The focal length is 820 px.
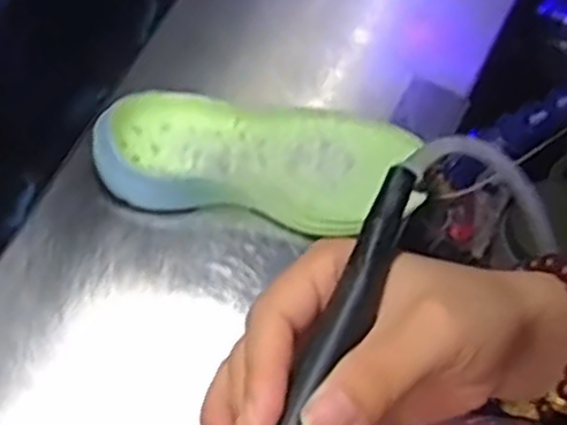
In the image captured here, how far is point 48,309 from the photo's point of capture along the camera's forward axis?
1.810ft

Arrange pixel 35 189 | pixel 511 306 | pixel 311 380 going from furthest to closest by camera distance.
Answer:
pixel 35 189 → pixel 511 306 → pixel 311 380

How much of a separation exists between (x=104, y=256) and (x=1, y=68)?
23.9 centimetres

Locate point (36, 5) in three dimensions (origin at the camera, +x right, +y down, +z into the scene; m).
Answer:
(-0.222, -0.186, 0.747)

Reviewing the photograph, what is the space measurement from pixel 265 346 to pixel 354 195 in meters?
0.34

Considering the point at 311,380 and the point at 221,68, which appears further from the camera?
the point at 221,68

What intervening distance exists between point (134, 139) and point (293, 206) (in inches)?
4.73

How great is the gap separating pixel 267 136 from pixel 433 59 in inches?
6.07

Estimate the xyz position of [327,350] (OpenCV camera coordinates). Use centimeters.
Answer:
(1.3, 4.2, 24.8)

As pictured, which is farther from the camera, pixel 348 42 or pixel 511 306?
pixel 348 42

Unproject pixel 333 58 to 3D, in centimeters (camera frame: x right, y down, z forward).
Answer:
(3.8, -11.9, 65.6)

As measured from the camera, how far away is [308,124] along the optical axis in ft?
1.97

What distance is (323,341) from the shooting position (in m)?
0.25

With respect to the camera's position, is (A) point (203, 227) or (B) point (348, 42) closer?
(A) point (203, 227)

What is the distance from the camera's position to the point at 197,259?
572 millimetres

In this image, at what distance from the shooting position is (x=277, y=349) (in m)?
0.24

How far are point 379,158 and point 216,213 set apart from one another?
0.12 m

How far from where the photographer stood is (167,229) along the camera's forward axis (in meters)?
0.57

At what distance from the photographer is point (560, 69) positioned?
965mm

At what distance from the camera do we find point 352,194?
57.8 cm

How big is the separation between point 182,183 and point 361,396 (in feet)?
1.10

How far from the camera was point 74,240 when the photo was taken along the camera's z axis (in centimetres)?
56.9

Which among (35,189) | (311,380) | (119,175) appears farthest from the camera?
(35,189)
